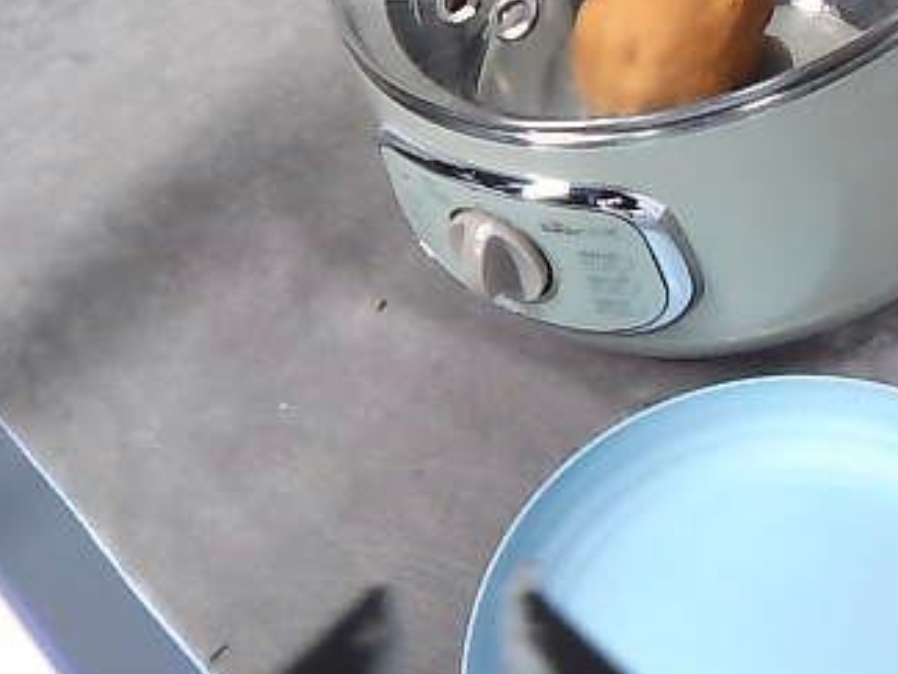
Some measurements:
Question: Would moving the gripper 10 cm in its pointing direction leave it still before the round knob at 501,263? Return a boolean.
Answer: true

Question: In the approach direction, what's the distance between the fingertips and the plate at 838,575 in centimeters?
Answer: 23.2

Question: What lateral offset do the fingertips have to make up to be aligned with the plate at 838,575 in centimeters? Positive means right.
Answer: +12.3

Question: Is the gripper more to the left than the round knob at 501,263 is? Return a boolean.
Answer: true

